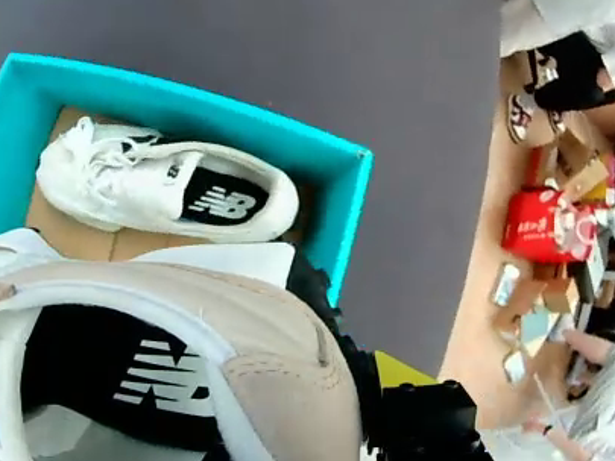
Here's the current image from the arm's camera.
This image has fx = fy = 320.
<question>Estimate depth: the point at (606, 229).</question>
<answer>It's roughly 120.4 cm from the lens.</answer>
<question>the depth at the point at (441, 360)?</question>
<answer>It's roughly 40.6 cm from the lens.</answer>
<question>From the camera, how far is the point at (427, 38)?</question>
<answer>That's 40.9 cm.</answer>
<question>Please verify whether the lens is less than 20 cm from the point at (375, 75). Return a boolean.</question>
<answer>False</answer>
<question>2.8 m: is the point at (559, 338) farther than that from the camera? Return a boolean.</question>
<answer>False</answer>
